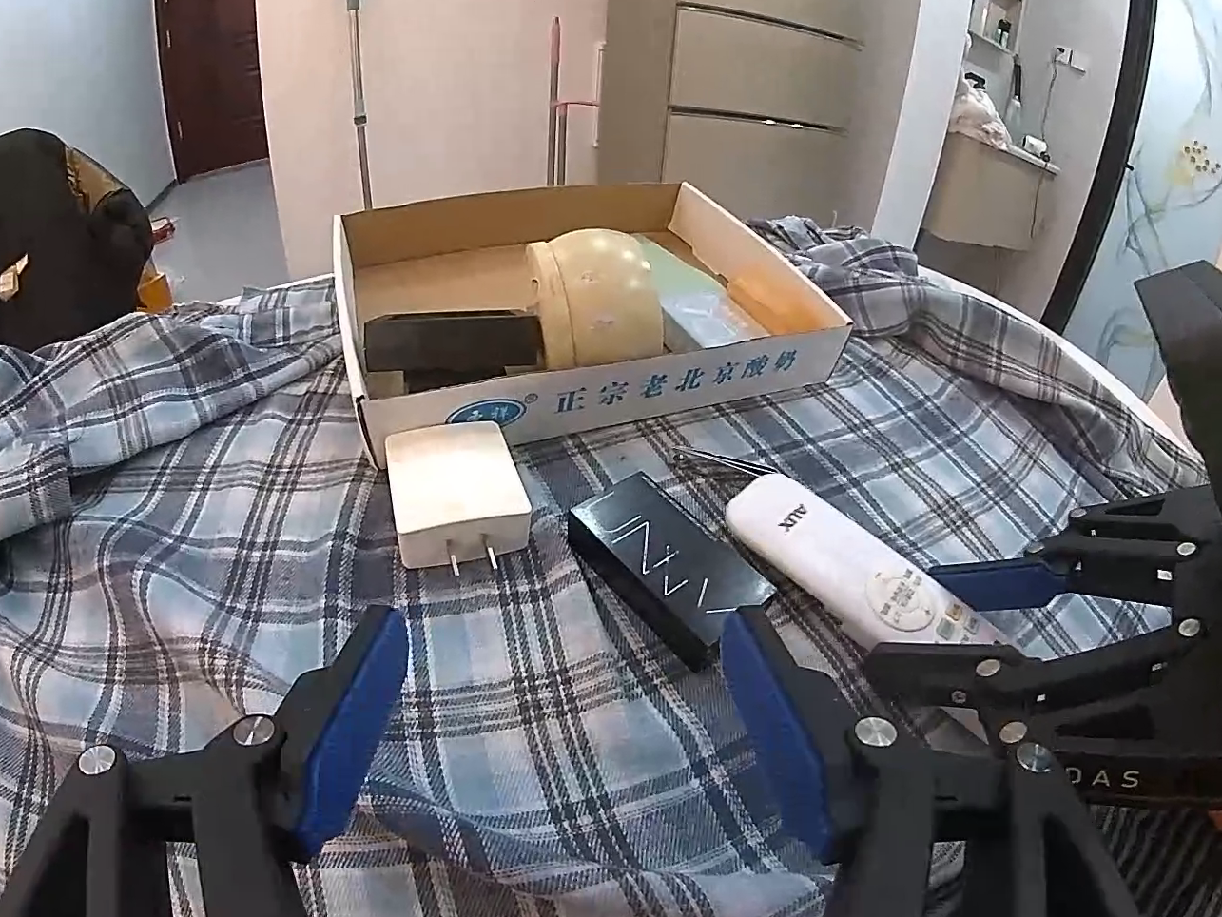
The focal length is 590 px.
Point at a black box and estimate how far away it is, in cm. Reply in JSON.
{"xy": [685, 581], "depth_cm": 17.5}
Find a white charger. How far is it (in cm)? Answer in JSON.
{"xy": [457, 486], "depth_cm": 19.5}
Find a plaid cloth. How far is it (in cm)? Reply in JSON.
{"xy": [150, 525], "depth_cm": 19.1}
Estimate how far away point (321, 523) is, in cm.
20.6
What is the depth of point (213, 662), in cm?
14.0
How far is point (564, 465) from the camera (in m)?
0.236
